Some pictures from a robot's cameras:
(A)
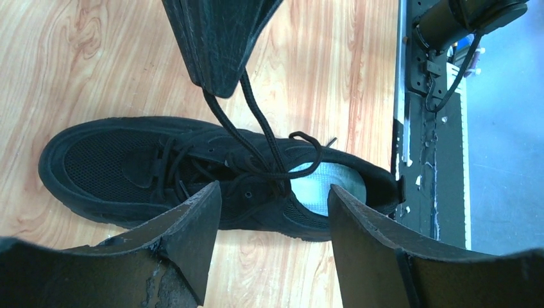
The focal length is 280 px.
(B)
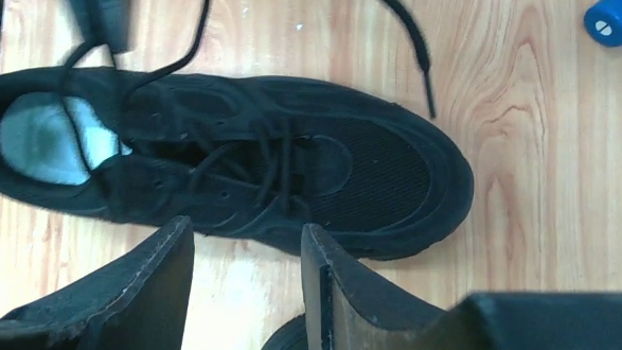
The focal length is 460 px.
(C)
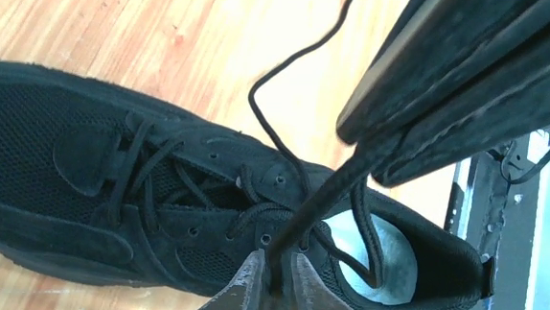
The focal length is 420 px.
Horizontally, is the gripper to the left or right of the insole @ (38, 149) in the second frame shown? right
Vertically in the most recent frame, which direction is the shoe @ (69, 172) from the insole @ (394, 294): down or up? up
